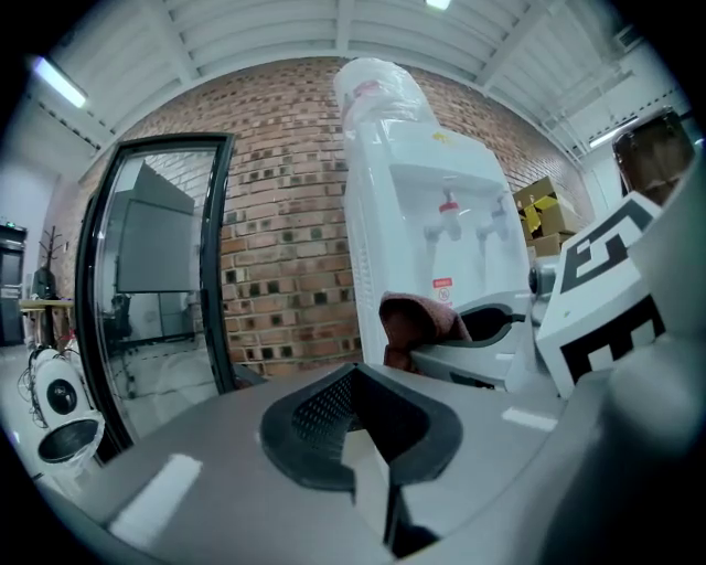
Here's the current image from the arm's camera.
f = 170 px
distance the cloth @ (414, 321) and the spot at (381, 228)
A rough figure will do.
4 inches.
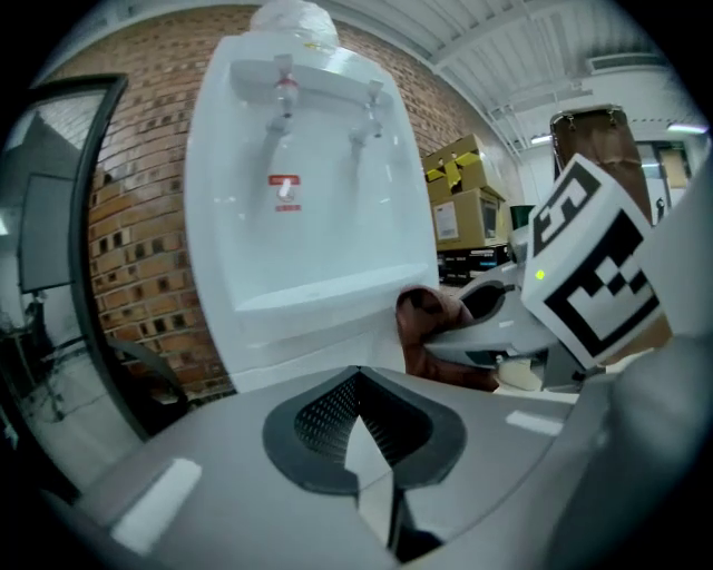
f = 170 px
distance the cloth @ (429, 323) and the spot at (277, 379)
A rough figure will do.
6 inches.
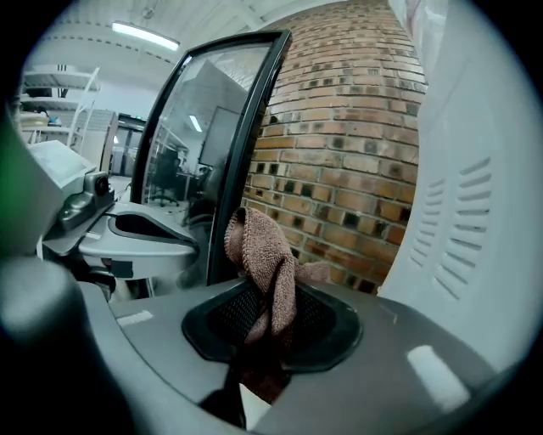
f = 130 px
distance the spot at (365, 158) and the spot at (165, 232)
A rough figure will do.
19 inches.
